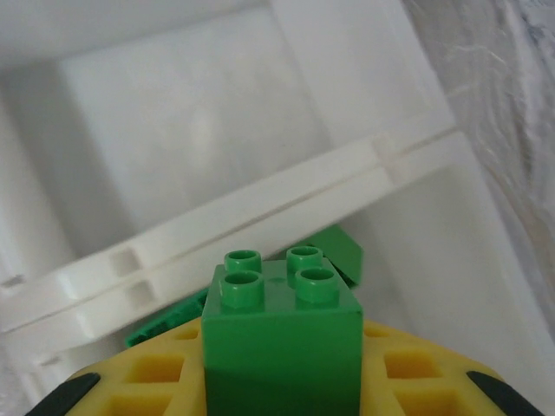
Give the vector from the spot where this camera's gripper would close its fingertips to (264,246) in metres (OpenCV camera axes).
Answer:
(-0.005, -0.024, 0.010)

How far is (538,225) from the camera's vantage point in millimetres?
235

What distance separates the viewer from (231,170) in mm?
179

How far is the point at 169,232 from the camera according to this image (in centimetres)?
9.6

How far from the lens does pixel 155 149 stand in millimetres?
170

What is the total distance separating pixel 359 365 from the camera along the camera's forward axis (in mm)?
66

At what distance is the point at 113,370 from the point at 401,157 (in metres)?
0.10

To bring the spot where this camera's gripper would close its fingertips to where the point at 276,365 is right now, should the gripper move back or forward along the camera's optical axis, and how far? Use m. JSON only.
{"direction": "back", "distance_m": 0.029}

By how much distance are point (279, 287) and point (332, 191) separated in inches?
1.79

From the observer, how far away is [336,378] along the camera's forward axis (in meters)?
0.06

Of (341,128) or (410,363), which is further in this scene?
(341,128)

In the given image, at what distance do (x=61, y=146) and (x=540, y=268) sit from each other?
302 millimetres

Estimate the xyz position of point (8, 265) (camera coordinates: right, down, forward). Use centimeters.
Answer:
(-9.2, 2.0, 11.4)

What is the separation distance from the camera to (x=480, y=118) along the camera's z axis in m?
0.23

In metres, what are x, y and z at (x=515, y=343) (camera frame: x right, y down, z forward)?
(0.089, 0.051, 0.126)

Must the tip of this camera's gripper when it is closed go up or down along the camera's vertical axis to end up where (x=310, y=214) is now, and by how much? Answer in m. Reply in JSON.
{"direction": "up", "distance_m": 0.033}

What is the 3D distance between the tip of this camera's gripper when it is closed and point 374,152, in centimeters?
6.6

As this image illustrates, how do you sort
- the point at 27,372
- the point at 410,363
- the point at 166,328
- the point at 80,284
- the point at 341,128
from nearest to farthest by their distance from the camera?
the point at 410,363, the point at 80,284, the point at 27,372, the point at 166,328, the point at 341,128

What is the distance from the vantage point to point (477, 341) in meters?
0.14

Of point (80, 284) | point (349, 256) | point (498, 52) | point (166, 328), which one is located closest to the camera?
point (80, 284)

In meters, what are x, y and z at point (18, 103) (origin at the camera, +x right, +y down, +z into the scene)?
(-0.121, -0.049, 0.156)

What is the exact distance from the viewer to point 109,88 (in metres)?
0.17

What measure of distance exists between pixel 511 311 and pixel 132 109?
0.616 ft

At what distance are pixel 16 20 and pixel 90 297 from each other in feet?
0.45

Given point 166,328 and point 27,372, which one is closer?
point 27,372

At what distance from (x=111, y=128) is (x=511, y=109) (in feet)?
0.85
